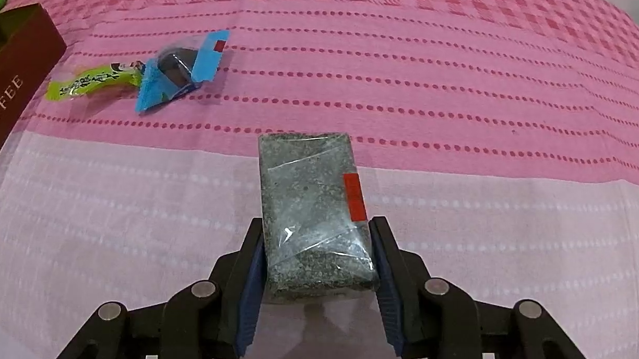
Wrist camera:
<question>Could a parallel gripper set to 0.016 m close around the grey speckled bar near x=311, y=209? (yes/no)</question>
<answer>no</answer>
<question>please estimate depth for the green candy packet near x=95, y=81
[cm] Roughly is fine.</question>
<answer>roughly 15 cm</answer>
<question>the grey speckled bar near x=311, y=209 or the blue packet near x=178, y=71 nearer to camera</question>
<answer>the grey speckled bar</answer>
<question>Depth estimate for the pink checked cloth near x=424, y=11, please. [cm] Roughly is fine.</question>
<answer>roughly 21 cm</answer>
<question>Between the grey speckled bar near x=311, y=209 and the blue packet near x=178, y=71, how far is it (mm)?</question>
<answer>roughly 104 mm</answer>
